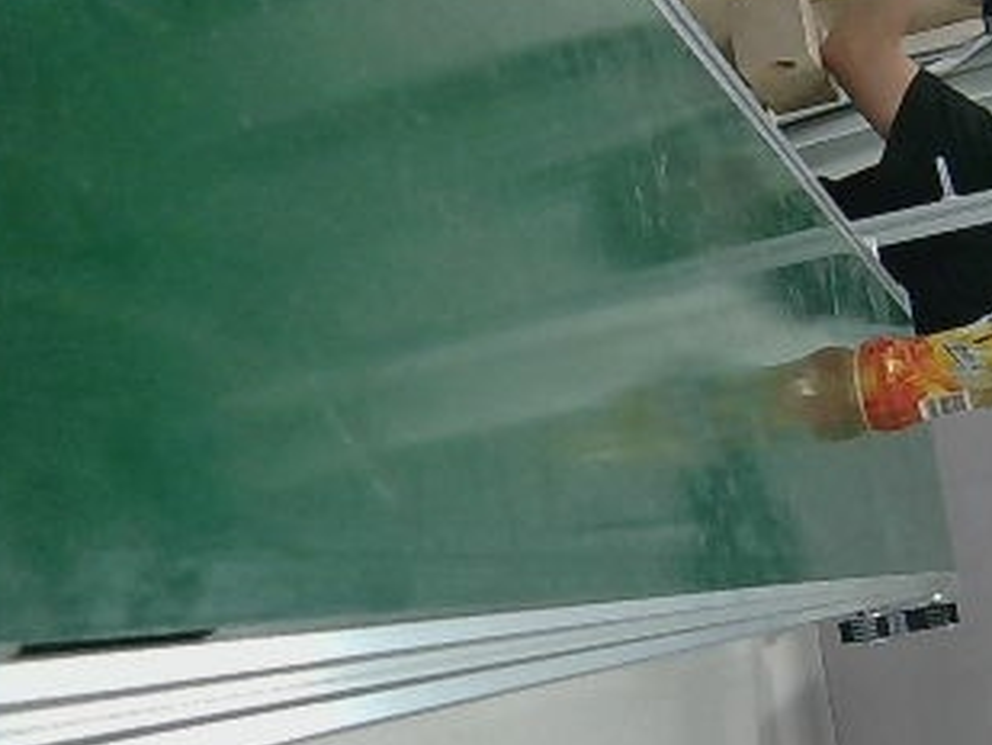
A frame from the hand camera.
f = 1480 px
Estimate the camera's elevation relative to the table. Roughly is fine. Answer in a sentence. The camera is at 0.13 m.
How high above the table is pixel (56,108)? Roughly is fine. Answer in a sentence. Its height is 0.00 m.
